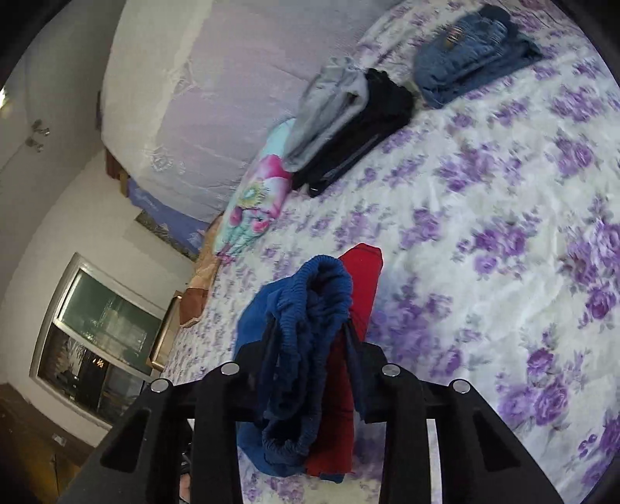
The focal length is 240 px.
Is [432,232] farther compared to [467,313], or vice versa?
[432,232]

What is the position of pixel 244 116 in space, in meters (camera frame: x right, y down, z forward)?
(-0.250, -0.548, 0.739)

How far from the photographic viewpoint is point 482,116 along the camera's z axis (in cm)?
17.9

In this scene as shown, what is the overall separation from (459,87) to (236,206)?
563mm

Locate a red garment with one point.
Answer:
[360, 279]

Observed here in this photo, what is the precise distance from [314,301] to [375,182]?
0.234m

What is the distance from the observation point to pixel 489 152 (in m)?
0.158

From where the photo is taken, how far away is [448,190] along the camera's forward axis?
0.186 metres

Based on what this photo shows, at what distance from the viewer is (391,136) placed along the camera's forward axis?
0.333 m

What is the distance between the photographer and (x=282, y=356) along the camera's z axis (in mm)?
102

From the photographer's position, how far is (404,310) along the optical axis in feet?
0.545

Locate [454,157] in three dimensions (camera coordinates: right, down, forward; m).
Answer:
(0.146, -0.110, 0.196)

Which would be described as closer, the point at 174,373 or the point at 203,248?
the point at 174,373

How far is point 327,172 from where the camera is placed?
0.427 meters

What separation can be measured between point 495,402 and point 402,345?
0.080 metres

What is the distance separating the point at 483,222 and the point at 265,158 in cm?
62.4

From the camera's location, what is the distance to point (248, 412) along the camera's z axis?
0.207 feet
